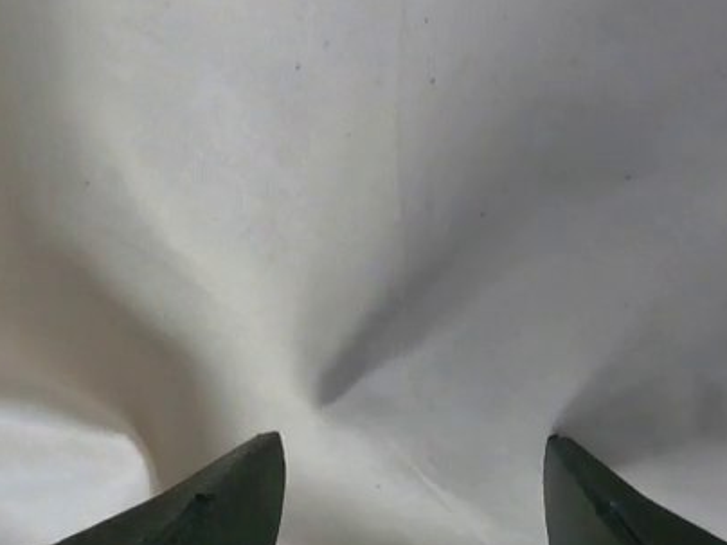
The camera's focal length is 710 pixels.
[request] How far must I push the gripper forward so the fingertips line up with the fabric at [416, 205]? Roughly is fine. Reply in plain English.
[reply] The approach depth from the fingertips to the fabric at [416, 205] is about 0.02 m.
